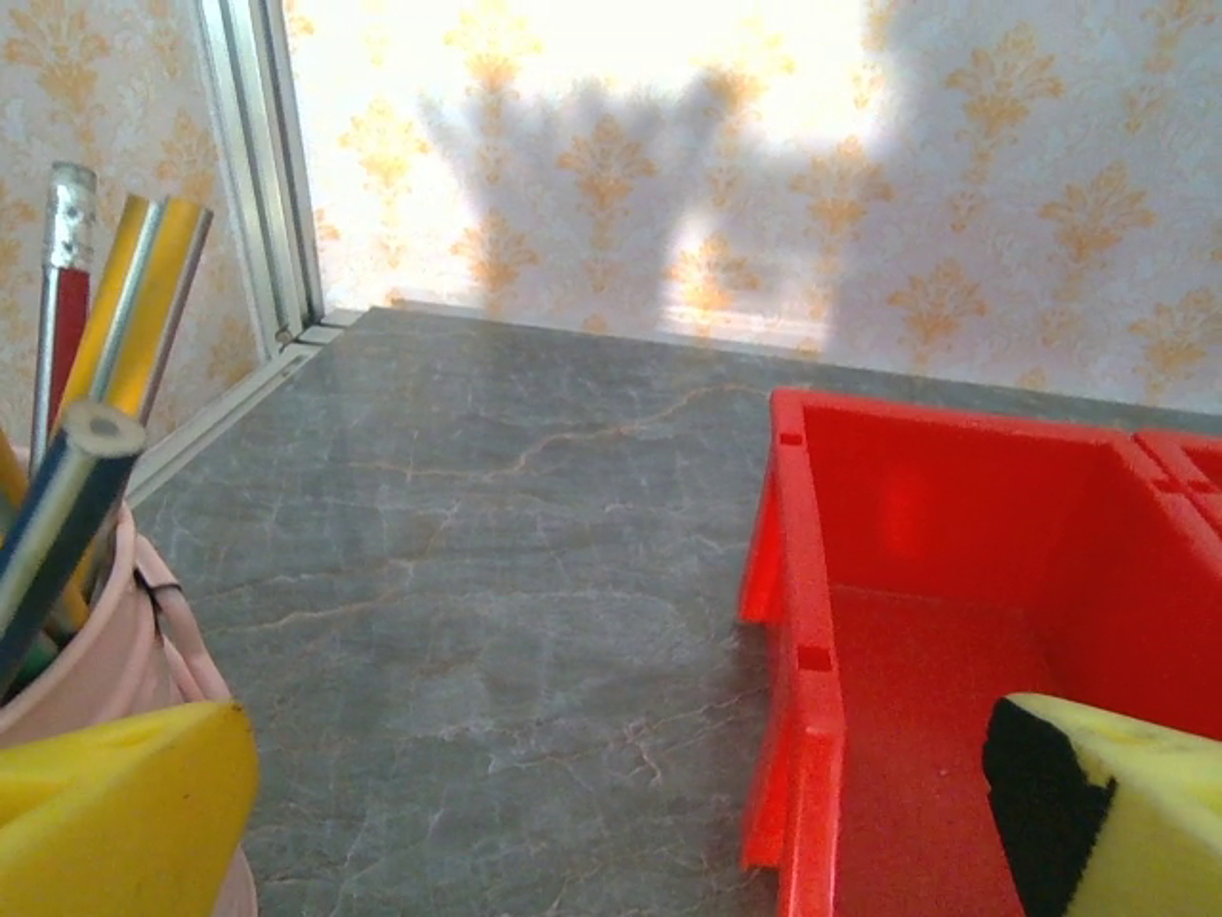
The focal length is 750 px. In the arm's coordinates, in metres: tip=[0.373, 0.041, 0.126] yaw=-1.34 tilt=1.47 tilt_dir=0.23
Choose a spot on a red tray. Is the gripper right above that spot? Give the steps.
Red tray: pixel (948, 562)
Going straight down, the gripper lands: below the picture
Offset right in the picture ≈ 0.131 m
Offset up in the picture ≈ 0.156 m
Picture right, in the arm's axes = (cos(yaw), sin(yaw)) = (cos(-1.34), sin(-1.34)) = (0.229, -0.973)
Picture up, in the arm's axes = (-sin(yaw), cos(yaw)) = (0.973, 0.229)
Move = offset right · picture right + offset up · picture up = 0.131 · (0.229, -0.973) + 0.156 · (0.973, 0.229) = (0.182, -0.092) m
New position = tip + move = (0.373, 0.041) + (0.182, -0.092) = (0.555, -0.051) m
Length of the move = √(0.182² + (-0.092)²) = 0.204 m
Lined up (within 0.02 m)? 0.204 ≥ 0.02, so no
